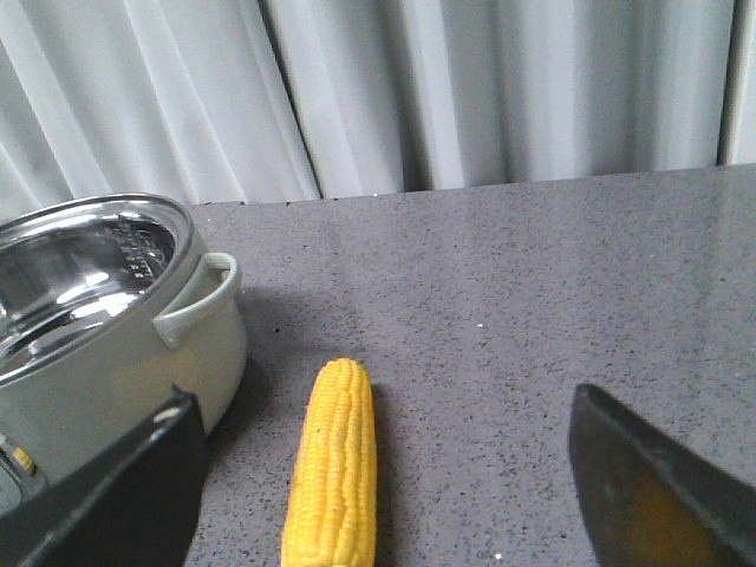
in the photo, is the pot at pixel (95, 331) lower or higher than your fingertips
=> higher
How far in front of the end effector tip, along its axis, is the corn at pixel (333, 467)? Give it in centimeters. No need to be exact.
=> 16
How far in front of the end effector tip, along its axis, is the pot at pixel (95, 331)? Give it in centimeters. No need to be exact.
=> 19
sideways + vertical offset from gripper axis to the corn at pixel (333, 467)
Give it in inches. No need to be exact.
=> 1 left and 6 down
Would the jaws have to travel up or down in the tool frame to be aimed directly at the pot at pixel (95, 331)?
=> down
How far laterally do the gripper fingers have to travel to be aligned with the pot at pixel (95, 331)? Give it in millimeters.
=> 157 left
